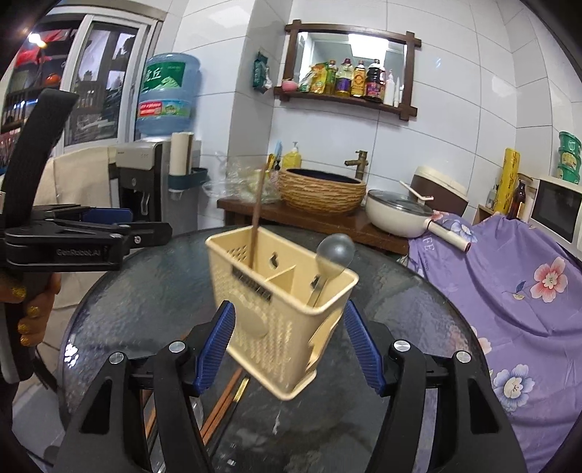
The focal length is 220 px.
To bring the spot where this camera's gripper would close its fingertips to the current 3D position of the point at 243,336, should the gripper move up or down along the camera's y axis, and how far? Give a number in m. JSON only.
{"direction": "down", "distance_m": 0.064}

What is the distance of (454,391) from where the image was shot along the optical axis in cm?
4.7

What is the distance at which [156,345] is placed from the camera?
250 millimetres

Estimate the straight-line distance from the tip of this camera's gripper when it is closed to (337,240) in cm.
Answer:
9.9

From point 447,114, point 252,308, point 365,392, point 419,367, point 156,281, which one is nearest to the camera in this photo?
point 419,367

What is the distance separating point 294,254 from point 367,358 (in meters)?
0.164

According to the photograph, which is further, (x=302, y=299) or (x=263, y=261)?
(x=263, y=261)

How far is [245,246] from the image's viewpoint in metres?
0.258

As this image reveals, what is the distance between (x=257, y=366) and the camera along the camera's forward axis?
23.1 cm

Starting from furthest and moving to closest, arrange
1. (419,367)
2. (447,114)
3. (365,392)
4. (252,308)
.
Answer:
(447,114) > (365,392) > (252,308) > (419,367)

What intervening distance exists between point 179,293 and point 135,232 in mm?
264

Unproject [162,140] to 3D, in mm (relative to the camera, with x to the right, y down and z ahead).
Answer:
(-502, -408, 699)

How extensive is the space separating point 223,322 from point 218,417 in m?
0.172

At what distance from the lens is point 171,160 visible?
2.389 ft

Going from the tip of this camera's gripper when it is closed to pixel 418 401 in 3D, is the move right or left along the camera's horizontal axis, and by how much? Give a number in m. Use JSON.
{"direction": "right", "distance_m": 0.037}

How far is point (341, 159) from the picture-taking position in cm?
111.6

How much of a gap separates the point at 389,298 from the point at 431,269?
359mm

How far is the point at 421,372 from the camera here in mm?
58

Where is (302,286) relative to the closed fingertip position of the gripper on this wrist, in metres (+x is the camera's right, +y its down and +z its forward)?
(0.011, 0.007, 0.104)

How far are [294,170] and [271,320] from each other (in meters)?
0.957

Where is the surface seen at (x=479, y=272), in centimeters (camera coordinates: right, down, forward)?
(62.2, 9.0, 53.5)

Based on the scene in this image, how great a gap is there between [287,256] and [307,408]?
181mm

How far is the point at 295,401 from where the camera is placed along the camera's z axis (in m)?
0.217

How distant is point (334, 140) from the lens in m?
1.091

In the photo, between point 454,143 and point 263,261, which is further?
point 454,143

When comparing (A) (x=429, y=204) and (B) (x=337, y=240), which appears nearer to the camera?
(B) (x=337, y=240)

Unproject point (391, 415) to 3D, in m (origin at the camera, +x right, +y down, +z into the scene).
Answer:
(0.029, 0.049, 0.045)
